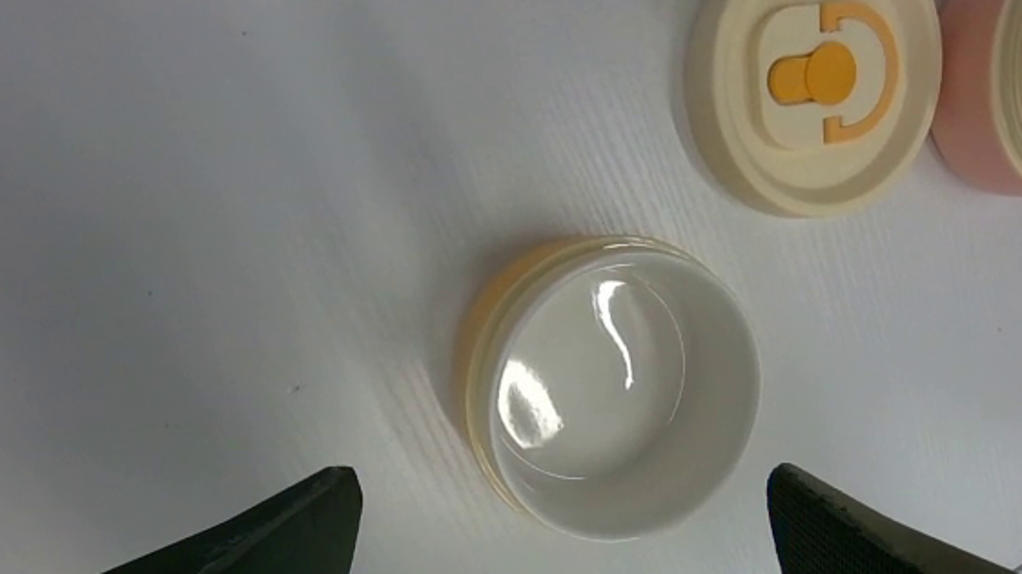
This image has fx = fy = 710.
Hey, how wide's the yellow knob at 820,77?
That'd be about 0.019 metres.

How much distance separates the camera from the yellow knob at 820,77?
Somewhere near 0.292 metres.

